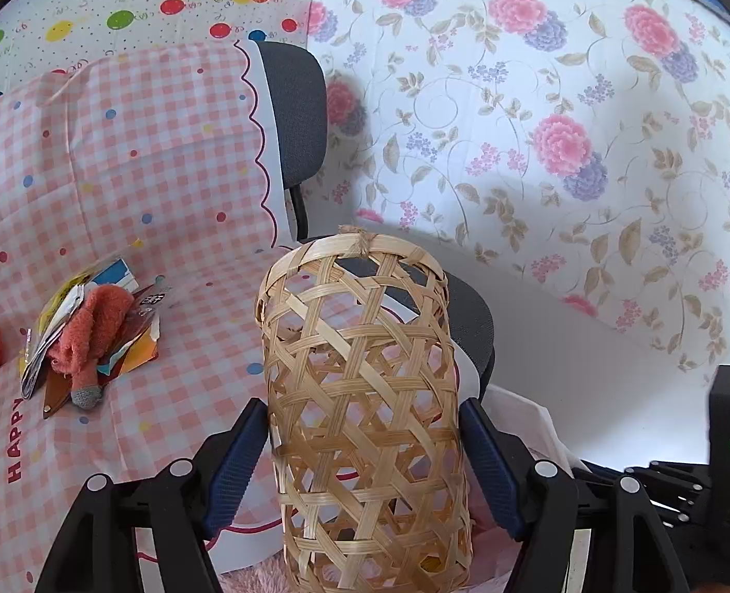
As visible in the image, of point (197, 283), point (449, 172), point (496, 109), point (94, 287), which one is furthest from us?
point (449, 172)

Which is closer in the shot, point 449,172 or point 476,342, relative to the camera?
point 476,342

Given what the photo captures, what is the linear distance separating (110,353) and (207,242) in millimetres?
247

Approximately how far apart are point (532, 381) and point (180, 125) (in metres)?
0.805

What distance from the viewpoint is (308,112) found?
45.0 cm

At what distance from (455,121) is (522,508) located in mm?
615

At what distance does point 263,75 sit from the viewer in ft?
1.270

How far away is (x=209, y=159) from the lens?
0.379 meters

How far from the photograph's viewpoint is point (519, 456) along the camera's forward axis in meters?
0.078

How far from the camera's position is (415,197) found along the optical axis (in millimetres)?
645

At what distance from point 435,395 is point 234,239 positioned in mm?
426

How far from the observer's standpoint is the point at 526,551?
0.045m

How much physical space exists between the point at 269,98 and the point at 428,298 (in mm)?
447

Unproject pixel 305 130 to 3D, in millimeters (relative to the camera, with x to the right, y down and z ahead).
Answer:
(-94, -269, 456)

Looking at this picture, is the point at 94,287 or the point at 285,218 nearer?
the point at 94,287

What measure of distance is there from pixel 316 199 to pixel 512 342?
1.970 feet

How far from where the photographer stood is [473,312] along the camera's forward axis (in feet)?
1.156

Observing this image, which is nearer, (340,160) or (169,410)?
(169,410)

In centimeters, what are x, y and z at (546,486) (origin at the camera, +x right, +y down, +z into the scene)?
(4.8, 4.9, 6.3)

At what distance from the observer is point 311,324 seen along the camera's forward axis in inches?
4.39

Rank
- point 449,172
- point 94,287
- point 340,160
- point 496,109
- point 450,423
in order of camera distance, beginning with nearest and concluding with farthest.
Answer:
1. point 450,423
2. point 94,287
3. point 496,109
4. point 449,172
5. point 340,160

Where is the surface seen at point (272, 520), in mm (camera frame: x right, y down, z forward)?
(-60, 143, 161)

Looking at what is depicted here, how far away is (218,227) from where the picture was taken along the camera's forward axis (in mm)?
432
